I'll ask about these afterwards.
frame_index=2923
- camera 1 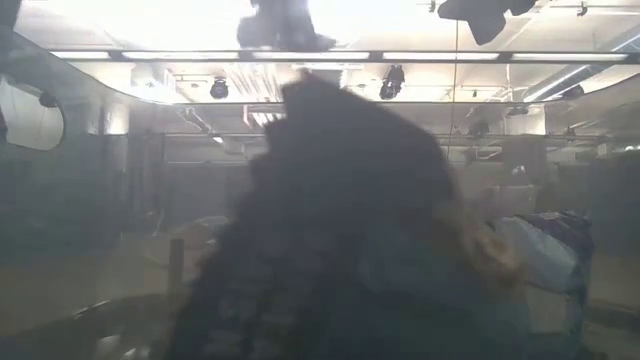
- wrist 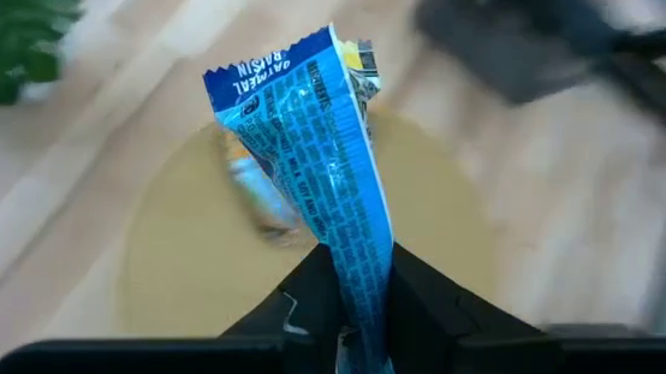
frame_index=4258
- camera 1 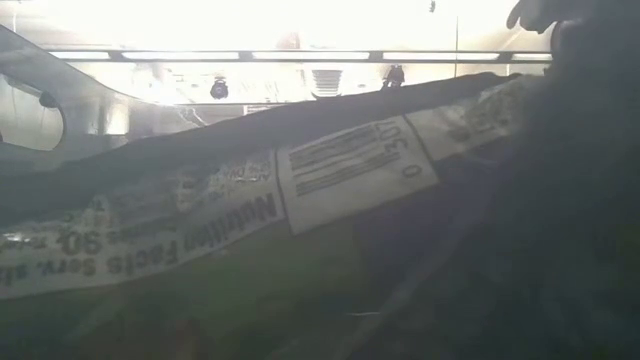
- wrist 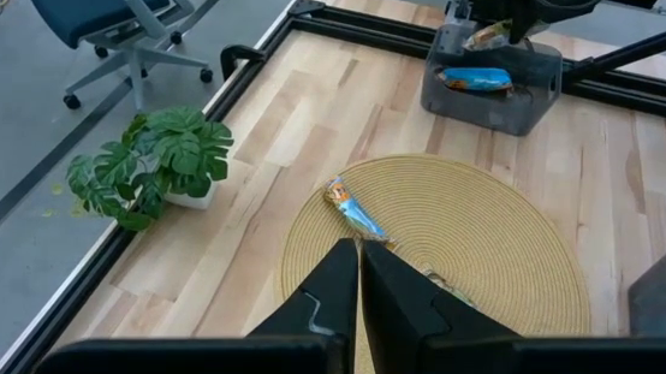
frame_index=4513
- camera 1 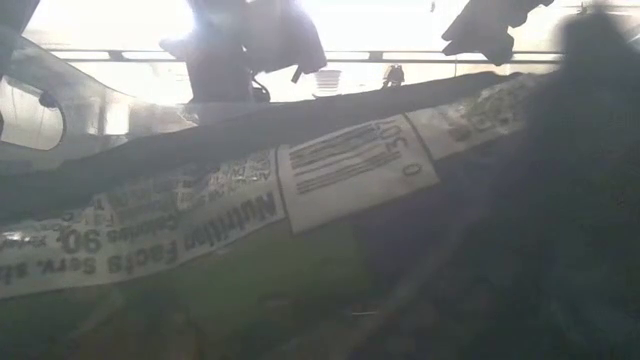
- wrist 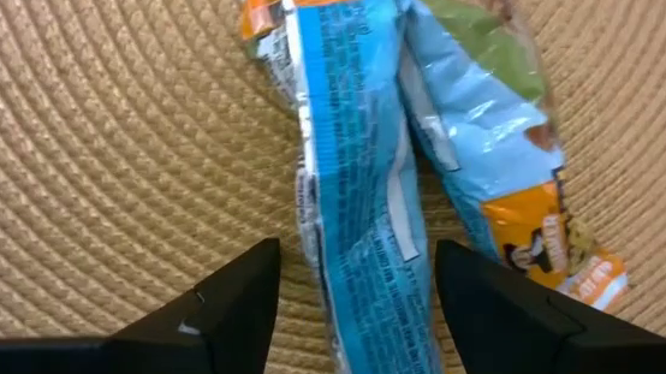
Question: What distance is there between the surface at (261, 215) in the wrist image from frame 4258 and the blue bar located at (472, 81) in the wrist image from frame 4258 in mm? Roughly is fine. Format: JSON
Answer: {"result_mm": 407}

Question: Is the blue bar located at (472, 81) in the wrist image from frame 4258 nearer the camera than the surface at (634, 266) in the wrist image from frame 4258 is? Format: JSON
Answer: {"result": false}

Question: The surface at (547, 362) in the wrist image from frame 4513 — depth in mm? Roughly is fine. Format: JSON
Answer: {"result_mm": 62}

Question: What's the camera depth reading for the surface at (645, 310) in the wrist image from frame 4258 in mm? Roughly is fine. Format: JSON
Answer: {"result_mm": 429}

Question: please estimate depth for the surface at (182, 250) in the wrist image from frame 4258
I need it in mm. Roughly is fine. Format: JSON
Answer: {"result_mm": 483}

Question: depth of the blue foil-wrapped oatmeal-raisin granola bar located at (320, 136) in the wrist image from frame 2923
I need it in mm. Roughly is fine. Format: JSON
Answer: {"result_mm": 82}

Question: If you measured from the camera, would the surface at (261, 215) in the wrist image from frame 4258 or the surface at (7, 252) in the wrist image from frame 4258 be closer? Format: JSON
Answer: {"result": "surface at (261, 215) in the wrist image from frame 4258"}

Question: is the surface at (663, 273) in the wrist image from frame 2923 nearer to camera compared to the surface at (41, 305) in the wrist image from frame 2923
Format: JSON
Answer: {"result": false}

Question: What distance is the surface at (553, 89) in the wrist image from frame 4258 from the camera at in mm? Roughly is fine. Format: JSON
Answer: {"result_mm": 589}

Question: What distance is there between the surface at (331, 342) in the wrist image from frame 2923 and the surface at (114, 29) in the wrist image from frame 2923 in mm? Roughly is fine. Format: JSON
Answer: {"result_mm": 381}

